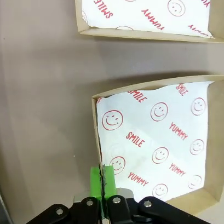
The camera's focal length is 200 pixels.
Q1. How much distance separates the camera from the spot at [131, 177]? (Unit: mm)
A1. 191

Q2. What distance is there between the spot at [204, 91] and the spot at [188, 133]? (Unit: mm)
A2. 47

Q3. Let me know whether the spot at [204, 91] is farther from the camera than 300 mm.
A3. no

